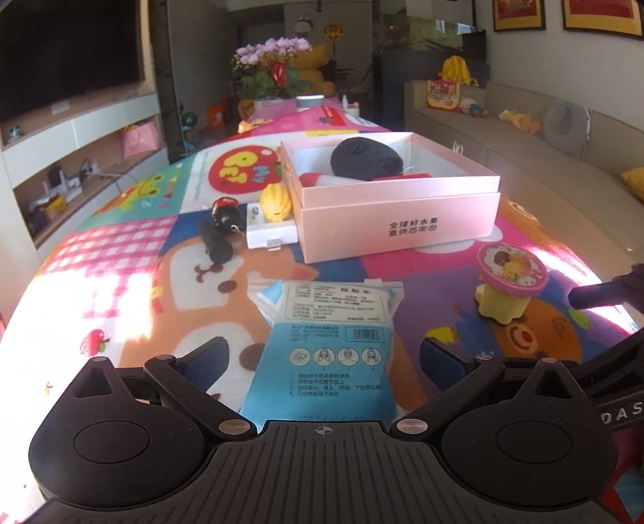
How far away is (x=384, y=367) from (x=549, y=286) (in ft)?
0.65

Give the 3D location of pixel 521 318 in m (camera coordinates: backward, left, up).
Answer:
(-0.190, -0.151, -0.039)

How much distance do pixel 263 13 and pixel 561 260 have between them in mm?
6067

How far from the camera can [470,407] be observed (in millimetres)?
70

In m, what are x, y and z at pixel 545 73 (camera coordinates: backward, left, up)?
(-1.260, -1.493, 1.284)

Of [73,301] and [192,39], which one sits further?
[192,39]

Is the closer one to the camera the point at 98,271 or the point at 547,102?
the point at 98,271

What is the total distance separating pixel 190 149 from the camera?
2758mm

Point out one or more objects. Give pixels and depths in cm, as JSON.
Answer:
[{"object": "blue-and-white packet", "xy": [322, 343], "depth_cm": 13.4}, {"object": "small white case", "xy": [272, 234], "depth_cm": 27.6}, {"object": "red-and-black toy", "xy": [228, 212], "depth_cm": 30.1}, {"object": "black cylinder", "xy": [217, 244], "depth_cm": 26.2}, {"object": "yellow corn-shaped toy", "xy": [276, 202], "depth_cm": 27.5}]

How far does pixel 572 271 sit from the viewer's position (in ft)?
0.75

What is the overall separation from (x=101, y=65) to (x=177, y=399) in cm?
245.9

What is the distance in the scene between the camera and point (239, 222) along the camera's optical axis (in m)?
0.30

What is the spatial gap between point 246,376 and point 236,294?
3.15 inches

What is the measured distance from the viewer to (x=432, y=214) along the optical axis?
25.3 centimetres

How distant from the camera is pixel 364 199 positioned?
0.23 meters

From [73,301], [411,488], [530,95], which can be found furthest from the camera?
[530,95]

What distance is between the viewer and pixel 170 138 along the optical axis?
2431 millimetres

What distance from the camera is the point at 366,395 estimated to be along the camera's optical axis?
11.5cm
